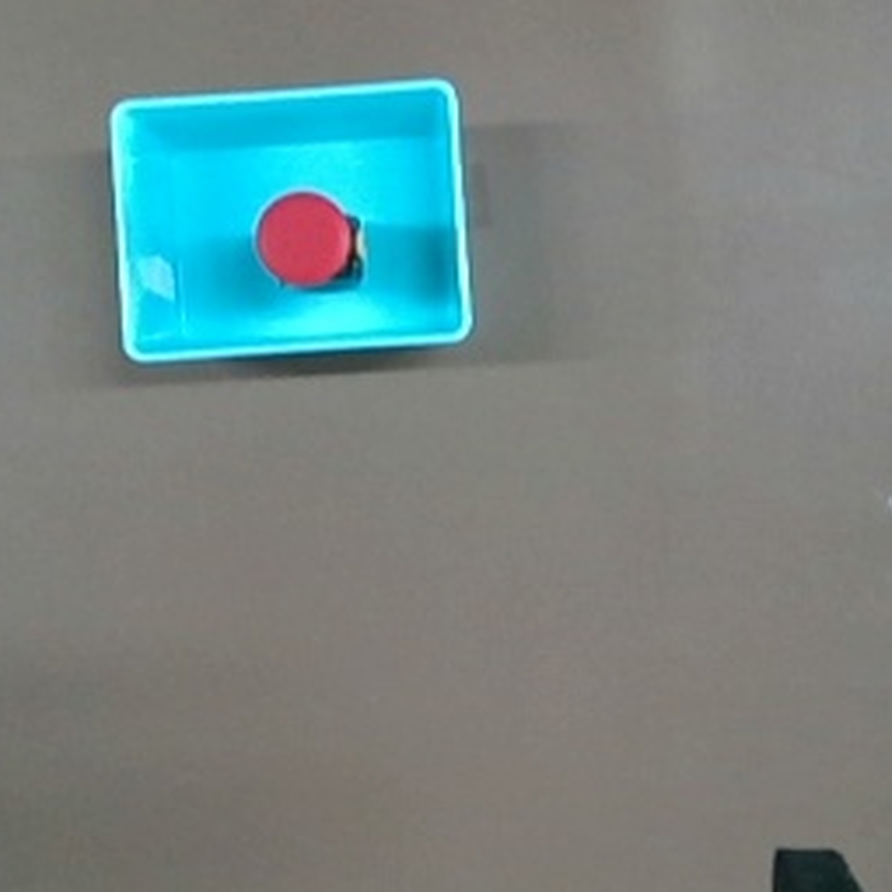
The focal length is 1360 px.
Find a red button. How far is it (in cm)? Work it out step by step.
Location: (302, 236)
Endpoints: (257, 241), (355, 241)
Span in pixels = 355 - 257 = 98 px
Real span ≈ 4.0 cm
Depth = focal length · real span / span in pixels = 1360 · 4.0 / 98 = 55.5 cm
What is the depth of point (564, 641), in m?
0.624
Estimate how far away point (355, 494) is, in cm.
62.6
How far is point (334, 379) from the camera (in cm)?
62.7
